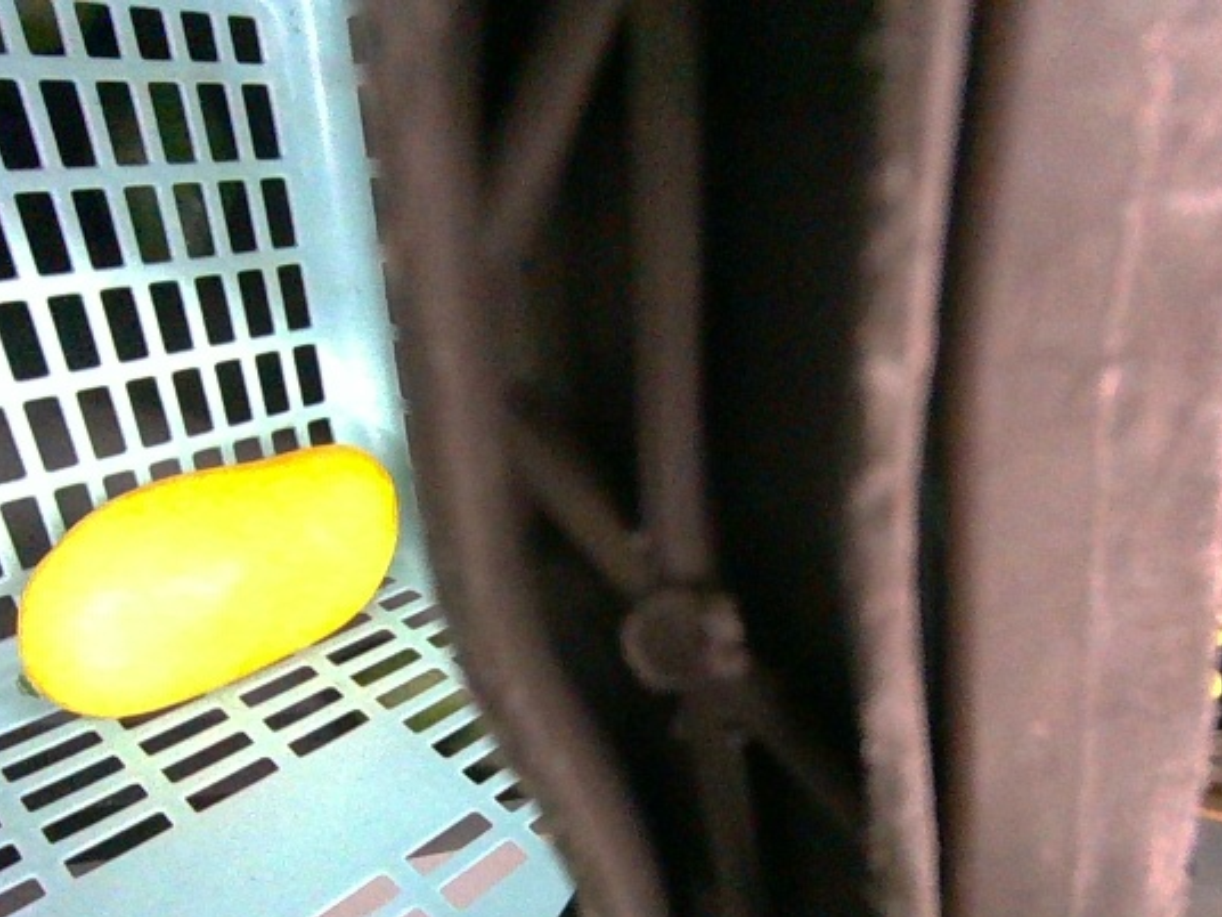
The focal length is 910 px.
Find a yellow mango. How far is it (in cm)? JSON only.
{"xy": [206, 575], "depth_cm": 25.4}
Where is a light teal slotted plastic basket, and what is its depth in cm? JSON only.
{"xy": [306, 842], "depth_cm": 23.6}
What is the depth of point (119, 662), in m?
0.246
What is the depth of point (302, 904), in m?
0.221
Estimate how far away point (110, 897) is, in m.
0.217
